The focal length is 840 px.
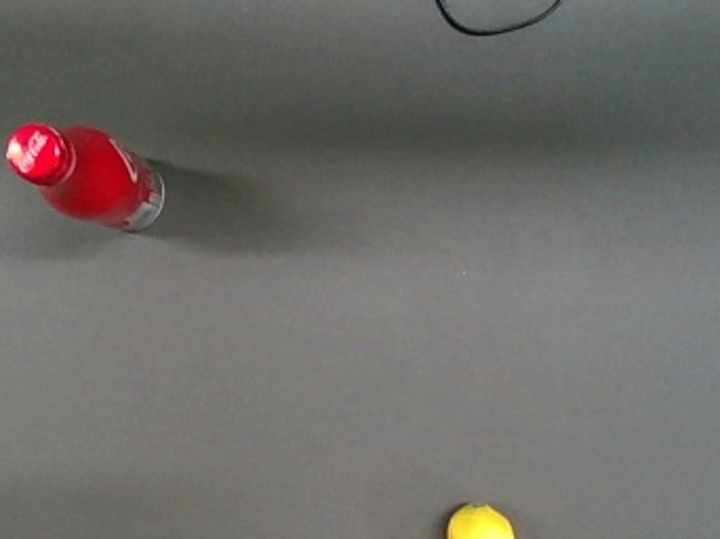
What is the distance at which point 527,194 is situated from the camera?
613mm

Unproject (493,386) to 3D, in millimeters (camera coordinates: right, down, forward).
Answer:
(97, 85, 611)

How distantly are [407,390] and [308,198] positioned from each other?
0.510ft

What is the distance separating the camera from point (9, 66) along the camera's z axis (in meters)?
0.586

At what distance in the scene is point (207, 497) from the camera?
59.8cm

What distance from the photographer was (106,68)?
23.25 inches

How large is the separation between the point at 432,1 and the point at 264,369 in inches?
11.16

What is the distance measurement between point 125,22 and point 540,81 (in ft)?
0.960

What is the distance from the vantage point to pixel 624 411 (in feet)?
2.033

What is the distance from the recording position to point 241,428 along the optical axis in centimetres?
59.9

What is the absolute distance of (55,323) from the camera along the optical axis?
0.587m

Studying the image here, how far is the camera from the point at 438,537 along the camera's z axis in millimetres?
610

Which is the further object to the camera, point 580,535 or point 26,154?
point 580,535

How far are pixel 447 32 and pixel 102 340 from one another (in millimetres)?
327

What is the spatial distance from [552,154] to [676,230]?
0.104 meters

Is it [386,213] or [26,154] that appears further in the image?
[386,213]

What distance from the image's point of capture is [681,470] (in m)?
0.623

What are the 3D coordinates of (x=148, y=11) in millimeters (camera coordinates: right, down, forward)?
(-148, -179, 592)

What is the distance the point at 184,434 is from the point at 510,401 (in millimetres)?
239

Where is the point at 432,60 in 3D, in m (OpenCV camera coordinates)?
(0.050, -0.146, 0.607)
